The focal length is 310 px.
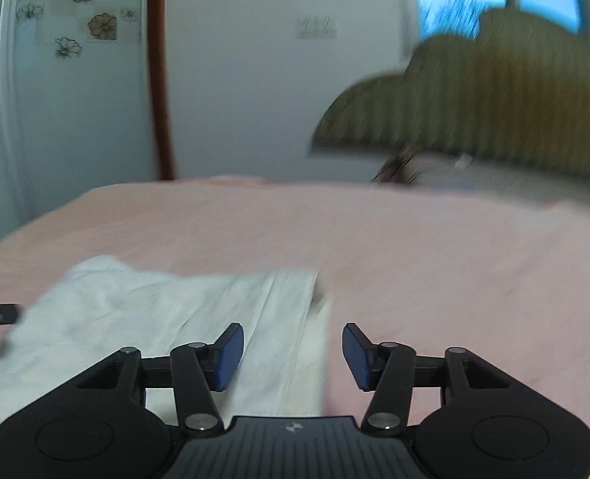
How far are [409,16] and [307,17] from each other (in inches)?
18.07

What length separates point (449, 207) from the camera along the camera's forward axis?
1.666 ft

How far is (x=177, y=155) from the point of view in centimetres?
156.2

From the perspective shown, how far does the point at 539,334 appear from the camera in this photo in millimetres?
227

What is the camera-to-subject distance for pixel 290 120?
1.37 meters

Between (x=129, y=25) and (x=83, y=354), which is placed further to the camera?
(x=129, y=25)

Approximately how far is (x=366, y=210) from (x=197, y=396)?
1.522 feet

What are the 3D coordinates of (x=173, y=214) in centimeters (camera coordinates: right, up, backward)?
(-20.7, 4.5, -50.4)

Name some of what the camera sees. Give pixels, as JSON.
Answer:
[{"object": "pants", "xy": [151, 311]}]

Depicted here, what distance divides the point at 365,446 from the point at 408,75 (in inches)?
54.39

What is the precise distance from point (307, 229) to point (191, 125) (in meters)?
1.31

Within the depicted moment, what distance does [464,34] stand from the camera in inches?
38.63

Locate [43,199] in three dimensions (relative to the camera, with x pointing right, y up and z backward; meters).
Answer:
(-0.877, 0.160, -0.823)

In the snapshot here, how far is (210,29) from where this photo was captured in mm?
1235

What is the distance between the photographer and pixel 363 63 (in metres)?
1.19

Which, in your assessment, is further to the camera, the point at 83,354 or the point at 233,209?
the point at 233,209

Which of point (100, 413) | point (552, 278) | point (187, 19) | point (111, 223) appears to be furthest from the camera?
point (187, 19)

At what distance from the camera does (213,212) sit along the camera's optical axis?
504 mm
